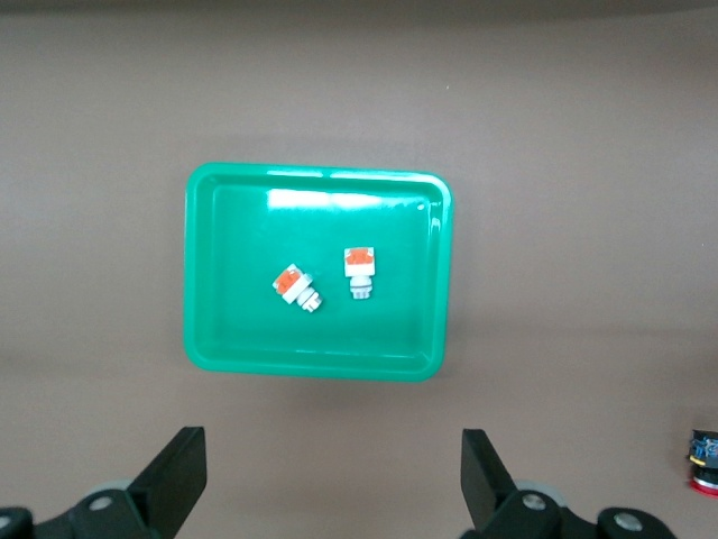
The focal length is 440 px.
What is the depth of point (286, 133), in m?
0.557
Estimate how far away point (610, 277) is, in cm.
56.4
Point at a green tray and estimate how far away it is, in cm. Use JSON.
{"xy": [235, 314], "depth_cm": 57.9}
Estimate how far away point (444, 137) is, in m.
0.554
